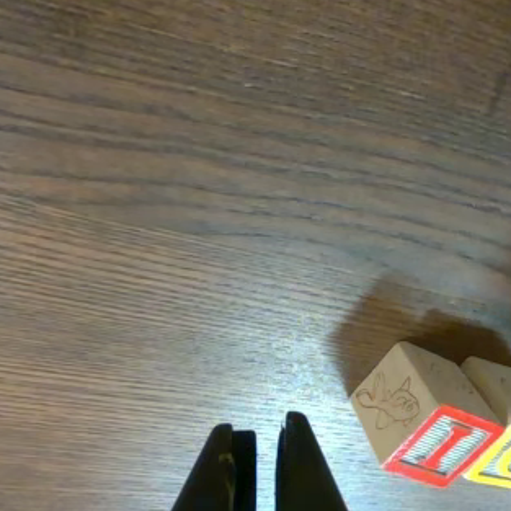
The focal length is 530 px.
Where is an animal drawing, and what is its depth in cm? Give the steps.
Position in the image: (395, 402)
Edges: (375, 378), (406, 422)
Apparent size = sqrt((406 - 375)^2 + (422 - 378)^2) = 54 px
Physical size ≈ 1.8 cm
Distance = focal length * physical size / apparent size = 530 * 1.8 / 54 = 17.7 cm
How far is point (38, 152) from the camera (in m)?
0.127
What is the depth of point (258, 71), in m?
0.126
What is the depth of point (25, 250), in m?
0.139
